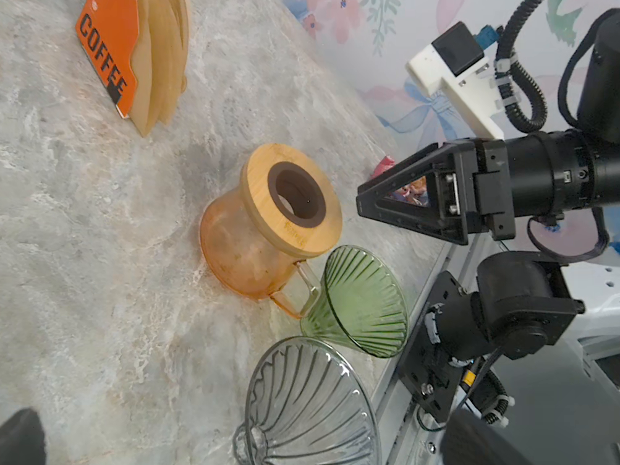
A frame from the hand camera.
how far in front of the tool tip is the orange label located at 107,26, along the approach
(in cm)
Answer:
37.1
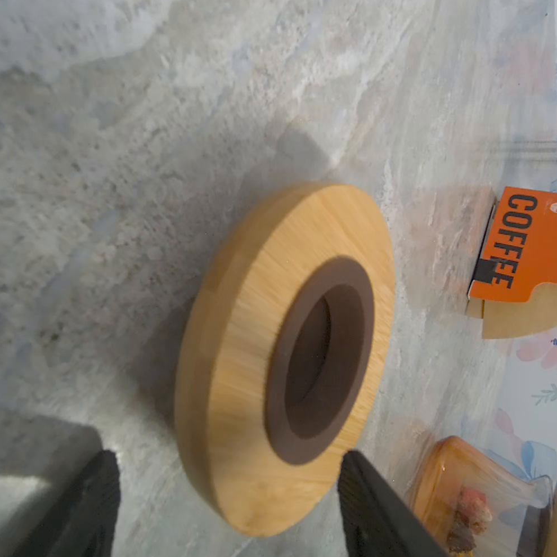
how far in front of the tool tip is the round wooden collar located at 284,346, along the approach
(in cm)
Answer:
1.6
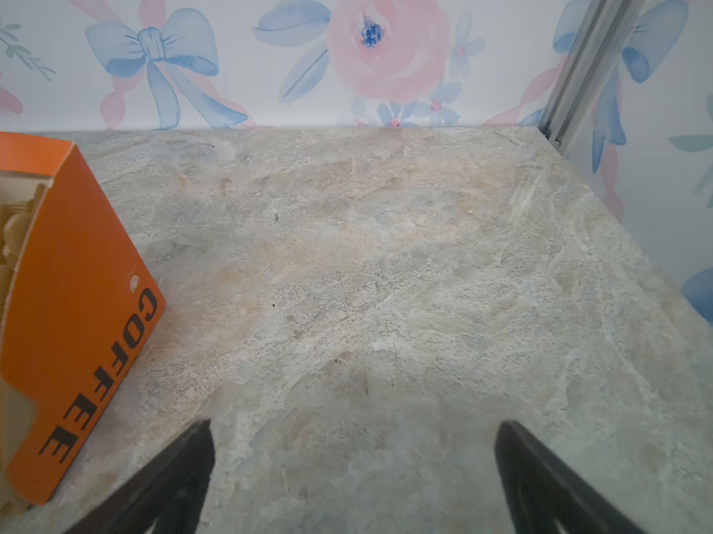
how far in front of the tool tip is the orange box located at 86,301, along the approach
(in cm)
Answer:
5.4
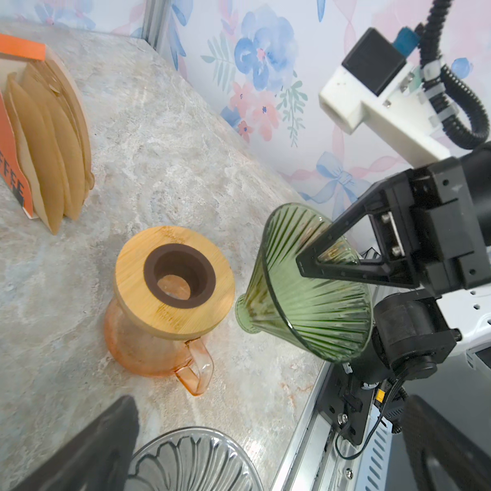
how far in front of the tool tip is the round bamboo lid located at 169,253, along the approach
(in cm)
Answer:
15.6
